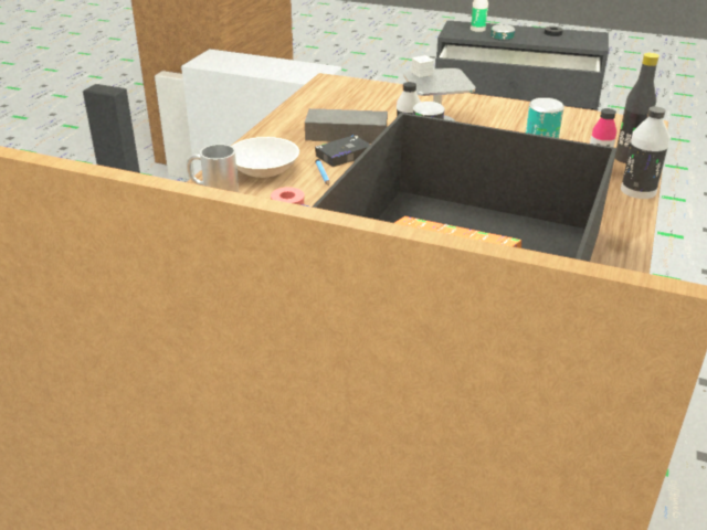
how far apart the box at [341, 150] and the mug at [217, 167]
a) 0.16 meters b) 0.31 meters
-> b) 0.31 meters
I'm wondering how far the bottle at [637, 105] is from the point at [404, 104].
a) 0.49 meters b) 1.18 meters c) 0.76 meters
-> a) 0.49 meters
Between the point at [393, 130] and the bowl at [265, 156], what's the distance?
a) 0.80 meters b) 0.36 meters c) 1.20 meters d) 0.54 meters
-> b) 0.36 meters
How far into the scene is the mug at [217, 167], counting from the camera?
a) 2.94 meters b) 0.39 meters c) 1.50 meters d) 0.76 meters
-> c) 1.50 meters
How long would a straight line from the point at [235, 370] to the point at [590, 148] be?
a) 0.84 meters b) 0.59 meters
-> a) 0.84 meters
